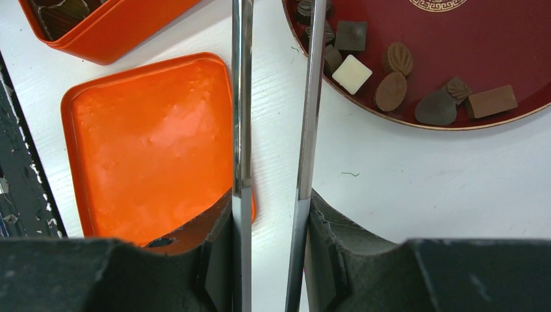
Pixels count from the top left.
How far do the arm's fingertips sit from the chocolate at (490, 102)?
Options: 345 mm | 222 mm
222 mm
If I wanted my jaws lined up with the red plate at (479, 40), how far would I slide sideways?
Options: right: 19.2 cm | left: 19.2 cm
right: 19.2 cm
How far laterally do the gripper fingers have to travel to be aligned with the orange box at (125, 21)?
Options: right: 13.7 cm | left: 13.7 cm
left: 13.7 cm
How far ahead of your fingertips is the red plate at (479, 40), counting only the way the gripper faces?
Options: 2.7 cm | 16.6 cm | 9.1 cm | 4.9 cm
16.6 cm
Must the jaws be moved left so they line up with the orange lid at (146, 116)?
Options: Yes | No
Yes
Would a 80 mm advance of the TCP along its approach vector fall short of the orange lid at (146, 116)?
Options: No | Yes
Yes
